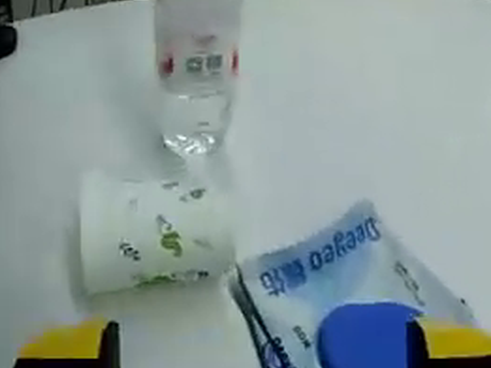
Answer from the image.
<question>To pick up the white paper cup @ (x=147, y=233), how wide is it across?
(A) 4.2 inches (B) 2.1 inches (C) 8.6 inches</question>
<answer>B</answer>
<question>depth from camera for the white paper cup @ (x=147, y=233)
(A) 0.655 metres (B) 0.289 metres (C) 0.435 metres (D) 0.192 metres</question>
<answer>D</answer>
